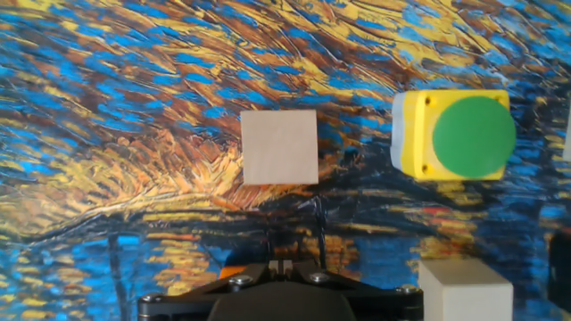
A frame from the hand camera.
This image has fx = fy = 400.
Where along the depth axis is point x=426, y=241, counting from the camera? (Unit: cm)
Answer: 38.7 cm
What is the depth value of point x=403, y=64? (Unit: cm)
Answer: 36.4 cm
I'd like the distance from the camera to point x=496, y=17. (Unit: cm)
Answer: 36.3 cm
